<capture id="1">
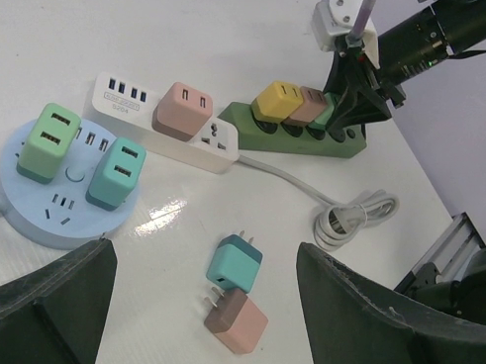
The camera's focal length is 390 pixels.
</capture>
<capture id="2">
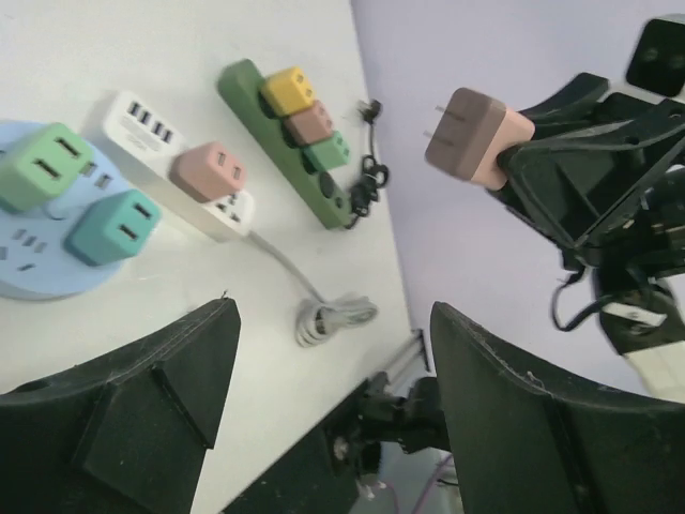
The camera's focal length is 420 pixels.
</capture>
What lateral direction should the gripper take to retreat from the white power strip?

right

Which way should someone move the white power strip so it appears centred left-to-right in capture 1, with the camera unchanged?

right

